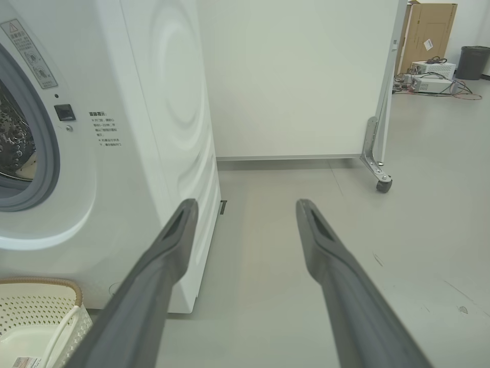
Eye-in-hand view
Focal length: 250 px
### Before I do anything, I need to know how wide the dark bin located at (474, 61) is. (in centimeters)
23.1 cm

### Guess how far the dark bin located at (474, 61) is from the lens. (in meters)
2.188 m

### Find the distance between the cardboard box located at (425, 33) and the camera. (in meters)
2.315 m

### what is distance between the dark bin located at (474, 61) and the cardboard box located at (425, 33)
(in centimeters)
51.2 cm

